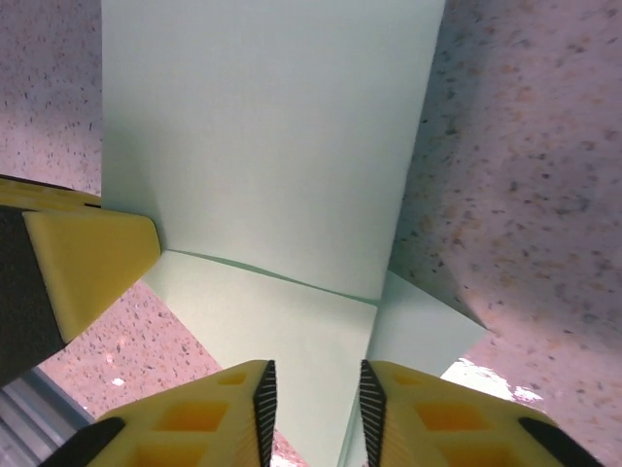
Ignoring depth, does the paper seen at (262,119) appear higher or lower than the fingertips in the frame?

In the frame, the paper seen at (262,119) appears higher than the fingertips.

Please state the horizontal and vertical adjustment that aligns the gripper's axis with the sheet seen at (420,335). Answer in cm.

It's 3.7 centimetres right and 2.0 centimetres down in the gripper's frame.

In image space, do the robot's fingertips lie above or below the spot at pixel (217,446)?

The robot's fingertips appear above the spot at pixel (217,446) in the picture.

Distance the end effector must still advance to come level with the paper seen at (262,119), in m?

0.054 metres along the approach axis.

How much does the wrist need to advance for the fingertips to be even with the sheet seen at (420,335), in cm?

About 4.0 centimetres along the axis.

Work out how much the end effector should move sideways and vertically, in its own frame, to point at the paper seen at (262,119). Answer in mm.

Go 17 millimetres left and 53 millimetres up.

